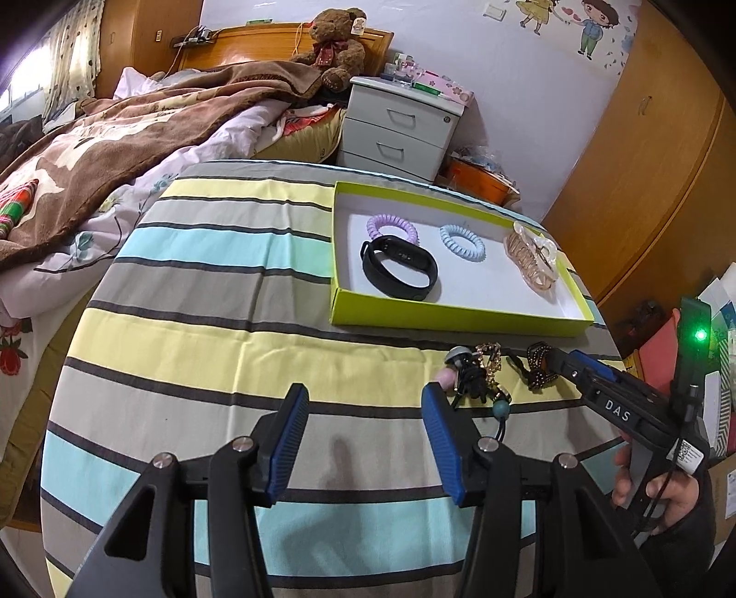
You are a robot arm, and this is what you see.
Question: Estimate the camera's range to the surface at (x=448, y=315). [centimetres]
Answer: 19.4 centimetres

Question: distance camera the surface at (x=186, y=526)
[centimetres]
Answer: 5.0 centimetres

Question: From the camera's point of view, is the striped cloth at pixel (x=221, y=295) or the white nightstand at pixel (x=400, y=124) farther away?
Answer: the white nightstand

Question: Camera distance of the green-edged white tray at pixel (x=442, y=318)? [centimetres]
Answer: 19.6 centimetres

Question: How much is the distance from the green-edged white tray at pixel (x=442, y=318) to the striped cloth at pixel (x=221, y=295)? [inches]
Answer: 6.3 inches

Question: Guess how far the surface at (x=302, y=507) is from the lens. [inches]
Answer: 4.8 inches

